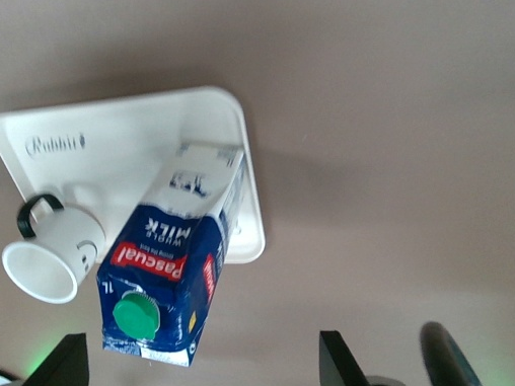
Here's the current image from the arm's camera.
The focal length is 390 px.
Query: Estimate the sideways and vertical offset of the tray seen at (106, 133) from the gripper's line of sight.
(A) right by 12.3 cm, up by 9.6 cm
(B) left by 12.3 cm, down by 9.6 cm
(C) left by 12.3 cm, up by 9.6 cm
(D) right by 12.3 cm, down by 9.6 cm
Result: (C) left by 12.3 cm, up by 9.6 cm
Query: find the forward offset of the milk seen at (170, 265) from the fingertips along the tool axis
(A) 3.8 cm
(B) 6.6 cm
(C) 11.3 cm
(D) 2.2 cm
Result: (C) 11.3 cm
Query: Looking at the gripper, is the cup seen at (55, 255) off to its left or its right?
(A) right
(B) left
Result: (B) left
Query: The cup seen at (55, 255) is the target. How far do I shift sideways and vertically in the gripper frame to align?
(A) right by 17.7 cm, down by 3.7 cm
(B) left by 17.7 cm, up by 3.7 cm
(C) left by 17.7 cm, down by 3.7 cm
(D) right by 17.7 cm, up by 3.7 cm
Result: (C) left by 17.7 cm, down by 3.7 cm
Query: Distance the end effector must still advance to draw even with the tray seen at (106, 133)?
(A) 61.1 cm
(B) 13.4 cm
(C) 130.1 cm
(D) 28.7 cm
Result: (D) 28.7 cm
